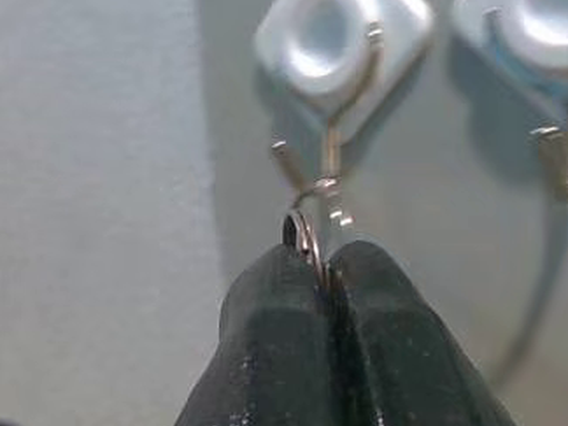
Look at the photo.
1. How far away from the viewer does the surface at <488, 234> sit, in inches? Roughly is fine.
Maybe 6 inches.
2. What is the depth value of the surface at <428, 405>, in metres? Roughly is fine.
The depth is 0.06 metres.
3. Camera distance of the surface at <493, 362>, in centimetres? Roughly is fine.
Looks like 14 centimetres.
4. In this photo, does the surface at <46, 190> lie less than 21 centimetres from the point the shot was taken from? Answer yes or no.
no
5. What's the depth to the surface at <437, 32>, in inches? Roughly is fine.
6 inches from the camera.
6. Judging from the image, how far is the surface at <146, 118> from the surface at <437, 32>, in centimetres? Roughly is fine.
roughly 11 centimetres
